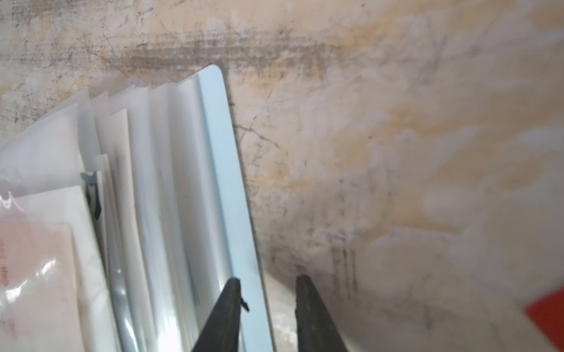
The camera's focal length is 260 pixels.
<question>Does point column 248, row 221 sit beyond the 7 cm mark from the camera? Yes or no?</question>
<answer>Yes</answer>
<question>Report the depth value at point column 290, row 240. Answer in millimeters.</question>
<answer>105 mm</answer>
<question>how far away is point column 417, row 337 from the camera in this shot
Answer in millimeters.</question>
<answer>89 mm</answer>
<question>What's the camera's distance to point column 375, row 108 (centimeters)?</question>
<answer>9 cm</answer>
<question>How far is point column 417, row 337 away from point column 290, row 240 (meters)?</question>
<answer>0.05 m</answer>
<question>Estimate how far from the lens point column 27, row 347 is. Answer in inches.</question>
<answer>5 in</answer>
